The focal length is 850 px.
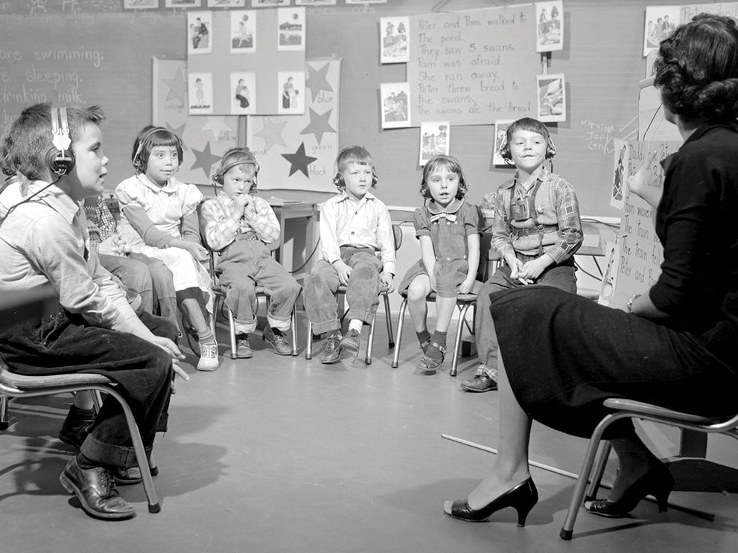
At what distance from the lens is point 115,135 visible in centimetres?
603

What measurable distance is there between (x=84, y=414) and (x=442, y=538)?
4.42 ft

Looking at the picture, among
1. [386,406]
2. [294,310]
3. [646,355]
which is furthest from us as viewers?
[294,310]

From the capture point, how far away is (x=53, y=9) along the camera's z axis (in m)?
6.11

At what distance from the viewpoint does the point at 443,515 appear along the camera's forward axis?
7.83 feet

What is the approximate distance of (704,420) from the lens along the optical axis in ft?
6.82

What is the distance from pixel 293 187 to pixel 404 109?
0.91 metres

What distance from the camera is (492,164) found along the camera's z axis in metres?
5.26

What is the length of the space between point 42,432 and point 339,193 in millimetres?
2581

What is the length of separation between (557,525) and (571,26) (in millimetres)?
3500

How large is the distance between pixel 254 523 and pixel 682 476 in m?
1.36

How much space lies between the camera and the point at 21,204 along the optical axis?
233cm

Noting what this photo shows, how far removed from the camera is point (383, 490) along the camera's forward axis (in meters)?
2.57

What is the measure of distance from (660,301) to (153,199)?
9.60 ft

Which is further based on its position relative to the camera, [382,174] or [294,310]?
[382,174]

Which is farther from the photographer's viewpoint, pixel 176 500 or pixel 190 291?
pixel 190 291

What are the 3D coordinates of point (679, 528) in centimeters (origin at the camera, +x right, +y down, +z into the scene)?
(86, 70, 235)

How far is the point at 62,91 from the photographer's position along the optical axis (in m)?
6.15

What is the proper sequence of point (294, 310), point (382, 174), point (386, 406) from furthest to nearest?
point (382, 174) > point (294, 310) > point (386, 406)

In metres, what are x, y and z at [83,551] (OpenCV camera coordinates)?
(-0.70, 0.68, 2.10)

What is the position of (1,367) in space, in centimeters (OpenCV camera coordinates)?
(-103, 25, 239)

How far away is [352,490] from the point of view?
256cm

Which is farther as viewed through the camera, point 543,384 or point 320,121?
point 320,121
